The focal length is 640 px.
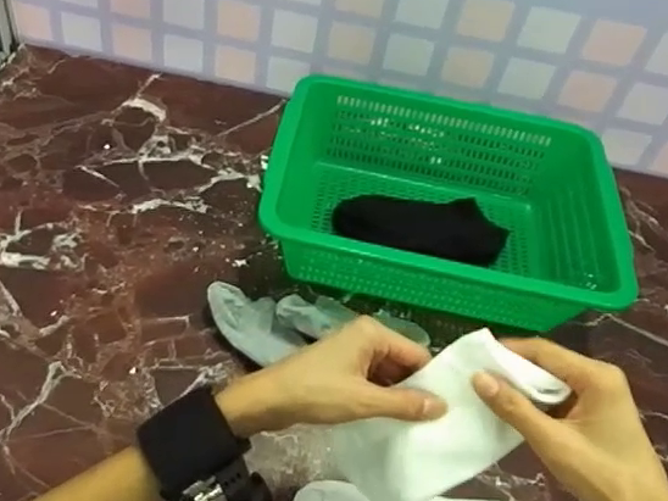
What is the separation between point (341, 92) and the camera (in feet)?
2.473

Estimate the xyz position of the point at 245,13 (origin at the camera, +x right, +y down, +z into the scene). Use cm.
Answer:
(-11.8, -31.9, 84.6)

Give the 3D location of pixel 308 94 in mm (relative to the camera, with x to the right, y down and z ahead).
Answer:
(-29, -177, 721)

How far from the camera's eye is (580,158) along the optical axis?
0.742m

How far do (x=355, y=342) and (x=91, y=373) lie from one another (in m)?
0.276

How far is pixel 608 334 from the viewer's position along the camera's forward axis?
707 mm

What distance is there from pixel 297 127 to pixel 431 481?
39.7cm

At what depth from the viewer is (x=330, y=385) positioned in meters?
0.413

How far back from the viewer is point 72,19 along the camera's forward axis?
0.889 metres

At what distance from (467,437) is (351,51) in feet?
1.914

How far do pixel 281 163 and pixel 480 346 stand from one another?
0.292 meters

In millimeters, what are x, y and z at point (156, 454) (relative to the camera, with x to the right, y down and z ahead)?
(-108, 123, 381)

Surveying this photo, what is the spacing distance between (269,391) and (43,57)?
692 millimetres

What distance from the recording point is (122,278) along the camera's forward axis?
2.103ft

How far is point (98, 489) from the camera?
369 millimetres

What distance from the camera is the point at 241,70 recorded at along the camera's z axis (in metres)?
0.907

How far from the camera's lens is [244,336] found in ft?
1.992
